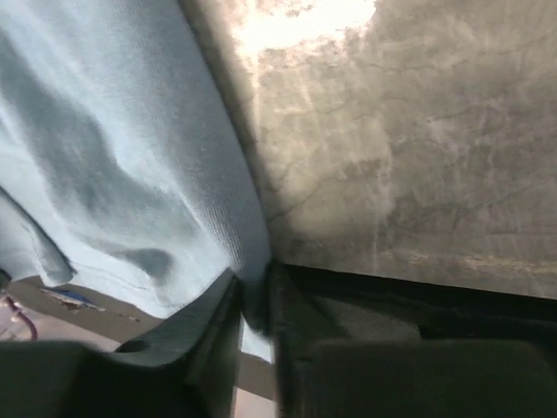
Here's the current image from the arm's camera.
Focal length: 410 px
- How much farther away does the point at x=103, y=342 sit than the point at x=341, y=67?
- approx. 280 mm
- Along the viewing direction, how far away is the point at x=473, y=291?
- approx. 108 mm
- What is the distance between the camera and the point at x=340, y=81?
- approx. 85 mm
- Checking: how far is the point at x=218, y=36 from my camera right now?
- approx. 92 mm
